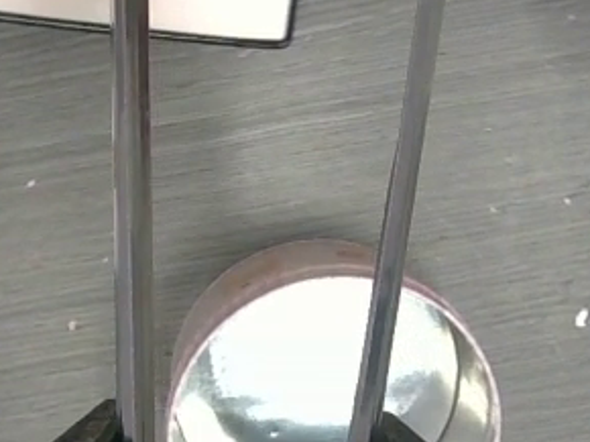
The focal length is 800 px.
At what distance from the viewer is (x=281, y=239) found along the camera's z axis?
360 millimetres

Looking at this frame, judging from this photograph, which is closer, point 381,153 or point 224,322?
point 224,322

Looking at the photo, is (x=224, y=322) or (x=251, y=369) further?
(x=251, y=369)

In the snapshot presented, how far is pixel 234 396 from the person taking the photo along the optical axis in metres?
0.369

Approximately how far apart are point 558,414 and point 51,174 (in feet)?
0.870

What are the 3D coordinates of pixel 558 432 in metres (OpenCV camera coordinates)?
(0.131, 0.105, 0.392)

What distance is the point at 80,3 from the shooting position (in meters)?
0.317

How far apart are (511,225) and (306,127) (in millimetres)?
104

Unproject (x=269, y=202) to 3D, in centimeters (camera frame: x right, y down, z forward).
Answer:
(-1.2, -0.7, 35.6)

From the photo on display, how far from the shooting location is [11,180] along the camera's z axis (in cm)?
34.2

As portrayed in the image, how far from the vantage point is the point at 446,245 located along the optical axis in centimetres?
36.9

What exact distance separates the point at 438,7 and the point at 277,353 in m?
0.164

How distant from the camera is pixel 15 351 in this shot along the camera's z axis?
13.97 inches

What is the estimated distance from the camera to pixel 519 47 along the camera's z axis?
0.357 meters

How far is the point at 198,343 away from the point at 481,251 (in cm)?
14.4

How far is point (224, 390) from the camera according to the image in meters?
0.368

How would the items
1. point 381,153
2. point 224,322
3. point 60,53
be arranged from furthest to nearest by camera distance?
point 381,153
point 60,53
point 224,322

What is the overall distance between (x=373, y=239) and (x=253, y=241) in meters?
0.054

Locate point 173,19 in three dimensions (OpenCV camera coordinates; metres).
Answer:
(-0.047, -0.077, 0.321)

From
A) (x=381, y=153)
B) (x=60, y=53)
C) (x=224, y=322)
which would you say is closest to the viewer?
(x=224, y=322)

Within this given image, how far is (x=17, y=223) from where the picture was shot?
1.132 feet

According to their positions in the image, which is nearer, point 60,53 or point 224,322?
point 224,322
